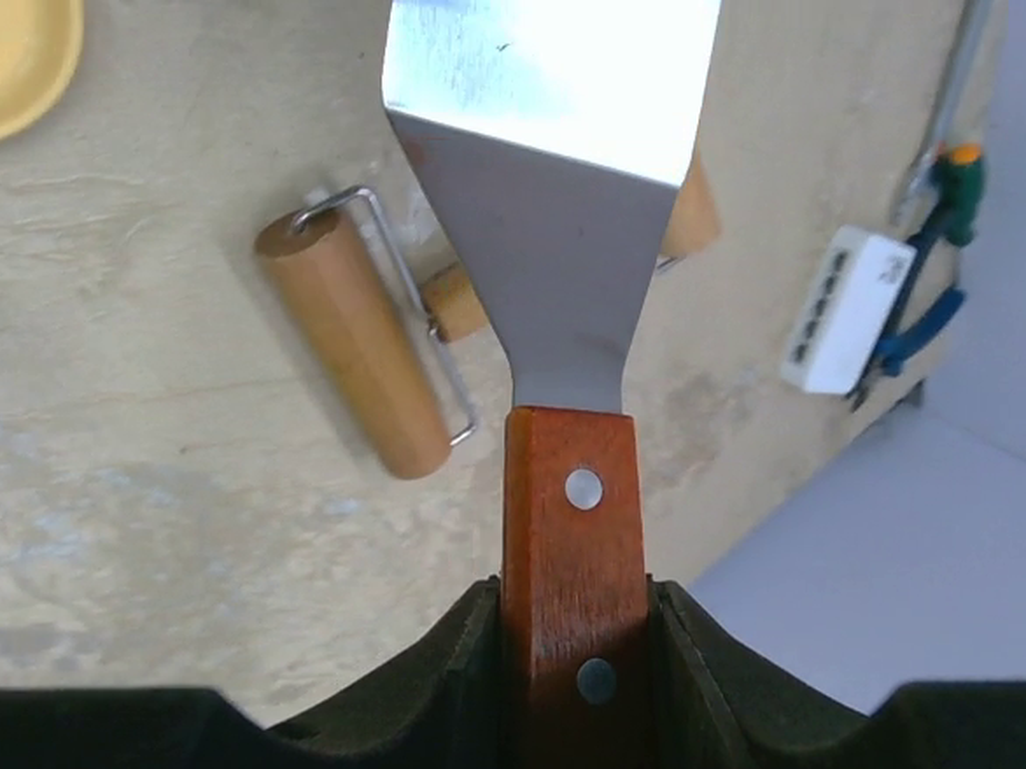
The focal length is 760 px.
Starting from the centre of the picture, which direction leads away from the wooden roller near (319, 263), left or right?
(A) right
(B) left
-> (A)
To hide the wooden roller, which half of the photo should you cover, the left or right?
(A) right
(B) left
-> (B)
